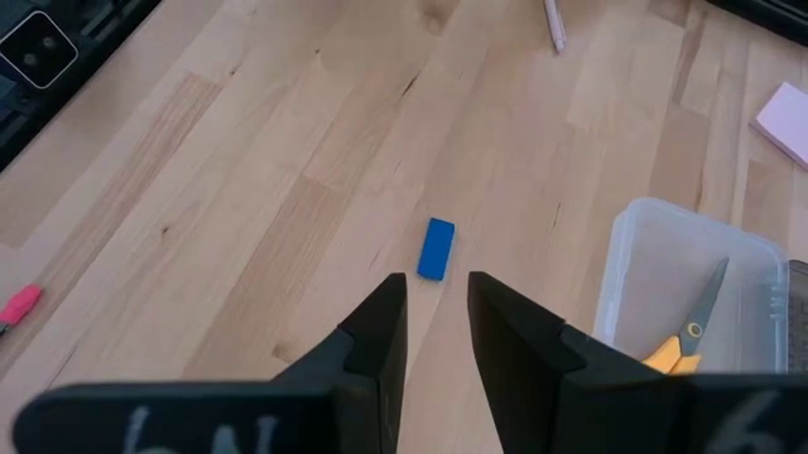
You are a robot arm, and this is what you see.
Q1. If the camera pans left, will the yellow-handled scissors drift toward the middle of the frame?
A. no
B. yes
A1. A

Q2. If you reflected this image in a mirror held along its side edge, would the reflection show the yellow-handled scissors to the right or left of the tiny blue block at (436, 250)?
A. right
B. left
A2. B

